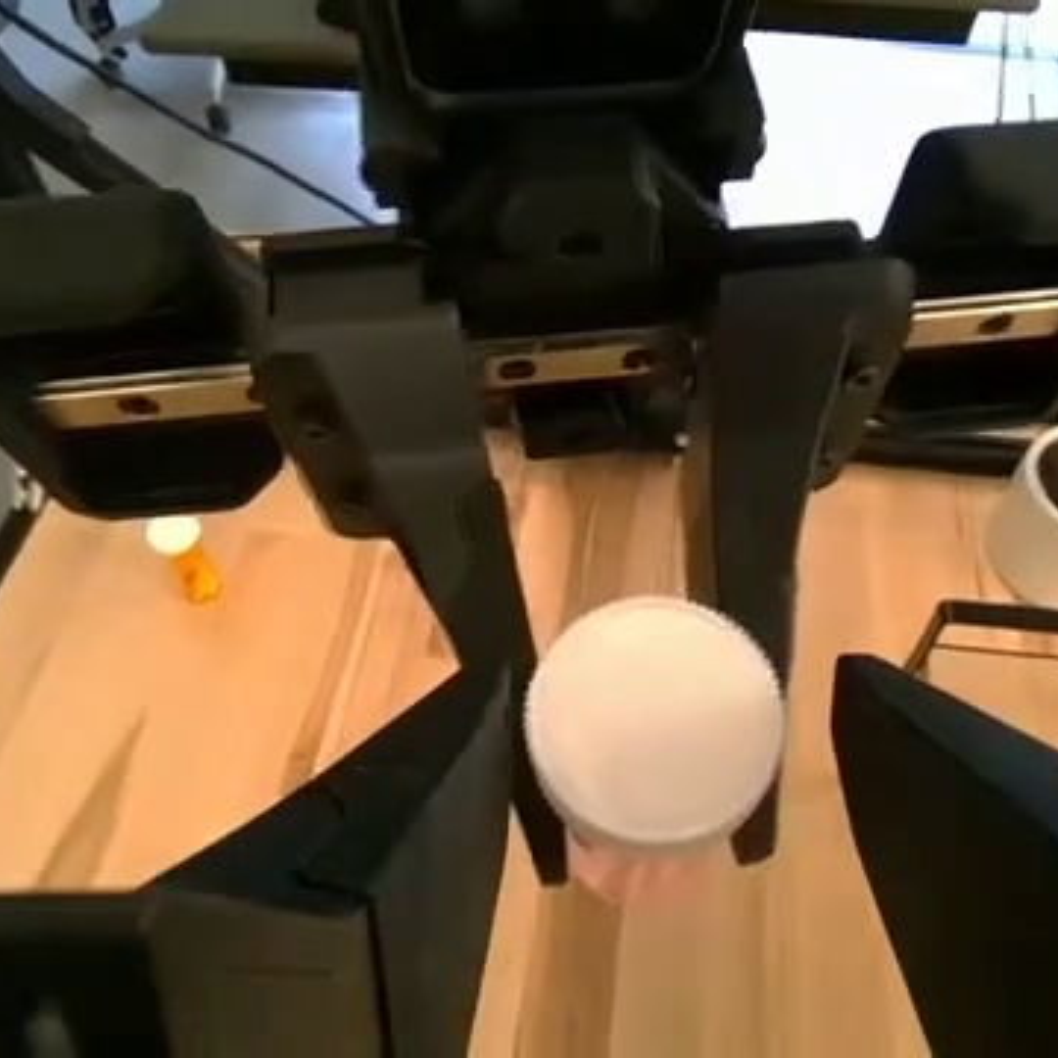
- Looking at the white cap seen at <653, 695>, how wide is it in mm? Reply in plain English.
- Looks like 29 mm.
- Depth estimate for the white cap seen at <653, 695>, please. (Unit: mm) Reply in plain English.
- Maybe 105 mm.
